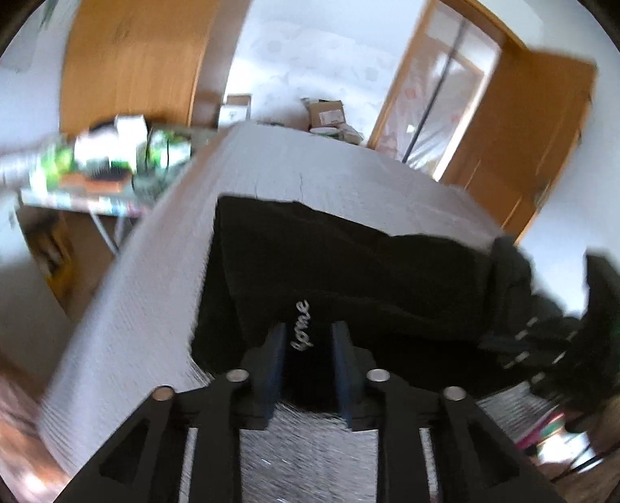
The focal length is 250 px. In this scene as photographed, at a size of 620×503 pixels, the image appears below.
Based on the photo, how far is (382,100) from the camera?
4.307 ft

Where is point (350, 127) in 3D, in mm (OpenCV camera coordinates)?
(227, -712, 1291)

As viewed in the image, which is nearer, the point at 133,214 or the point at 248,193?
the point at 248,193

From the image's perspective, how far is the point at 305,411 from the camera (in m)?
0.13

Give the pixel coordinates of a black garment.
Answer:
(353,268)

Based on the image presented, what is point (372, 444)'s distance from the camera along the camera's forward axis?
11.6 cm

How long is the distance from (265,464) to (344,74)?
1625 mm

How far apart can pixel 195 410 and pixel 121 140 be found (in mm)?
692

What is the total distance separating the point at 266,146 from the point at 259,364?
0.45 metres

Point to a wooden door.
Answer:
[526,139]

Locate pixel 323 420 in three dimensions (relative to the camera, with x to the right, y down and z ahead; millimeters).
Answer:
(8, 100, 125)

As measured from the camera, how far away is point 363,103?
132.8cm

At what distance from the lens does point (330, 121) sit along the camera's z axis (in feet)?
4.12

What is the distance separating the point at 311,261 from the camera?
18.2 cm

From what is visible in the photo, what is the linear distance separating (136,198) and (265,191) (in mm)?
342

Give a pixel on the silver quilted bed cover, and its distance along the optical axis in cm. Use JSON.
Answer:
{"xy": [159, 292], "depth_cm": 16.6}

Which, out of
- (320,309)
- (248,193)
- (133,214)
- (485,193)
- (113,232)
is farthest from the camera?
(485,193)

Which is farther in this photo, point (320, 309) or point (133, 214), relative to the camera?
point (133, 214)

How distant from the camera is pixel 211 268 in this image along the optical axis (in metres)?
0.19

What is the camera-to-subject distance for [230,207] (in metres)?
0.19
